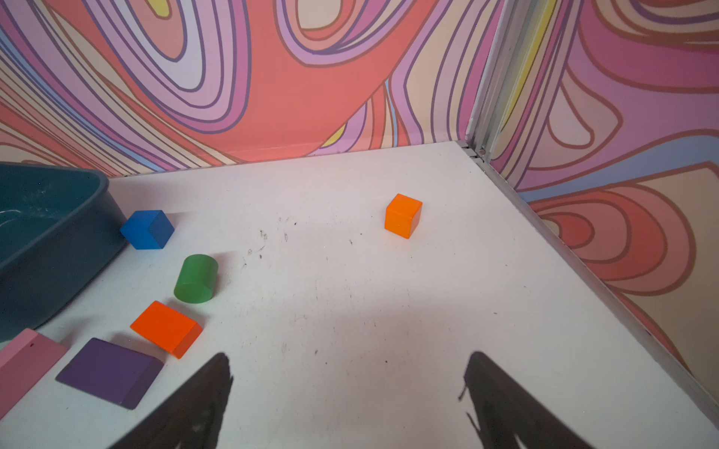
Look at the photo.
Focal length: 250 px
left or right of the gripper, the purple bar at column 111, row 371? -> Aligning the TCP with the purple bar at column 111, row 371 requires a shift to the left.
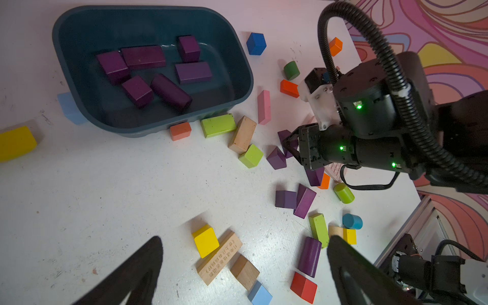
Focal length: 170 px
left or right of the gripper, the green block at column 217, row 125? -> Aligning the TCP with the green block at column 217, row 125 requires a shift to the left.
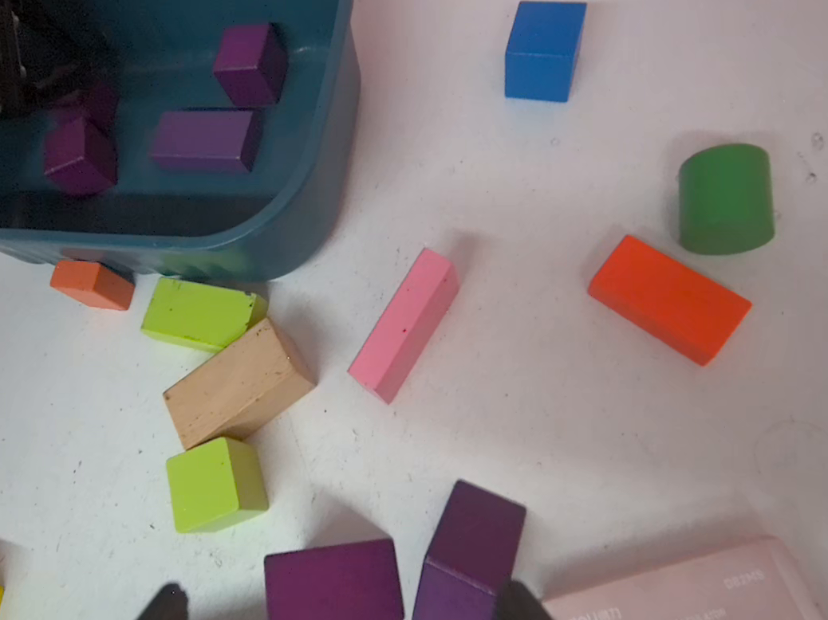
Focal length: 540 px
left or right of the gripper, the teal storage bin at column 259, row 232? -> Aligning the TCP with the teal storage bin at column 259, row 232 requires a shift to the left.
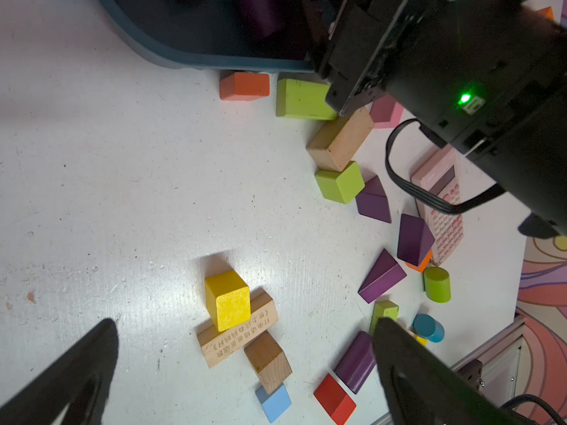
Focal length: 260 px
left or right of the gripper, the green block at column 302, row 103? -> Aligning the TCP with the green block at column 302, row 103 requires a shift to the right.
